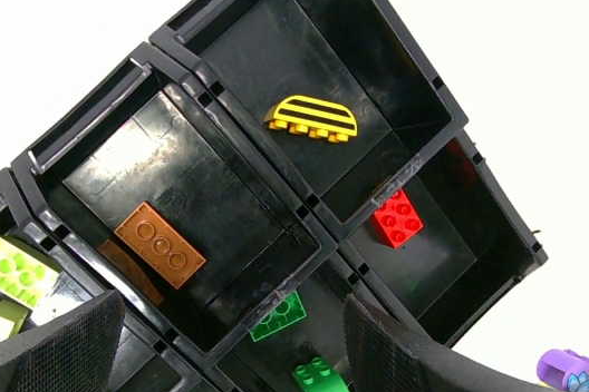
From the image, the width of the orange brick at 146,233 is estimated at 0.031m.
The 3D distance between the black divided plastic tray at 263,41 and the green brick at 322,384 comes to 0.270m.
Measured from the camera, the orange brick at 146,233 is 0.319m away.
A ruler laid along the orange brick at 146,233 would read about 0.062m.
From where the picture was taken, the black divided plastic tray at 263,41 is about 0.322m away.
